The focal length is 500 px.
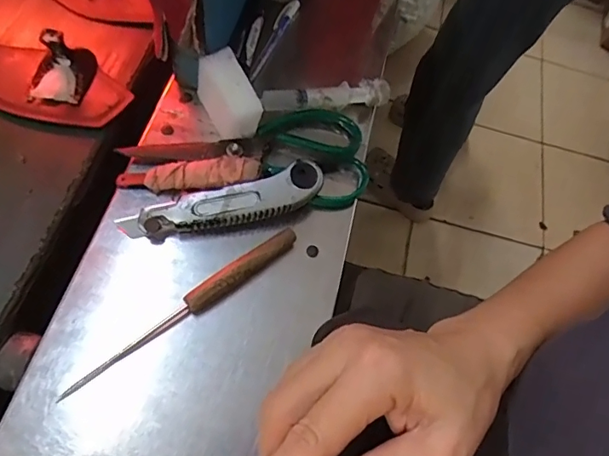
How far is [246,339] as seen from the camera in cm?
37.6

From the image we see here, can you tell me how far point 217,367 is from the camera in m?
0.364

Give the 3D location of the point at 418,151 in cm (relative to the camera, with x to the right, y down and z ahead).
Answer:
(34.6, -23.1, 147.7)

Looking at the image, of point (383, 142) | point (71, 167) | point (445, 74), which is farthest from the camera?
point (383, 142)

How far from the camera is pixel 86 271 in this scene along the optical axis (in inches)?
15.32

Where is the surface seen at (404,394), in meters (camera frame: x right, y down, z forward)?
(0.043, 0.072, 0.210)

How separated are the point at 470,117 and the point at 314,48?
0.728 m

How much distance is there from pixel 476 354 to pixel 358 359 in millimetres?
67

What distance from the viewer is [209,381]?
0.359m

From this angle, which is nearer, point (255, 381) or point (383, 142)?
point (255, 381)

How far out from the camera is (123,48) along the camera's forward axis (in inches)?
20.20

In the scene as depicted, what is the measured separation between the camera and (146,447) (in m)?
0.336

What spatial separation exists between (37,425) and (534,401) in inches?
12.04

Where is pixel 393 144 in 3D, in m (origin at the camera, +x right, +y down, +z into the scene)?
(0.288, -0.270, 1.575)

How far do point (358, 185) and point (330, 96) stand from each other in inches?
3.55

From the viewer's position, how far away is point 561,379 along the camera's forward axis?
9.38 inches

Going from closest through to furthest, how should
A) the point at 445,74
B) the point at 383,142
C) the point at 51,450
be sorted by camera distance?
the point at 51,450, the point at 445,74, the point at 383,142

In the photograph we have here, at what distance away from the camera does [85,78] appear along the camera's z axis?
485 mm

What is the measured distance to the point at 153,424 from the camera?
1.125ft

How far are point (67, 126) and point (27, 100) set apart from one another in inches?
1.75

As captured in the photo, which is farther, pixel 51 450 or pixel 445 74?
pixel 445 74

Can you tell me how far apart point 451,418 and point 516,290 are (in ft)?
0.457

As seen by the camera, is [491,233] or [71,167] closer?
[71,167]
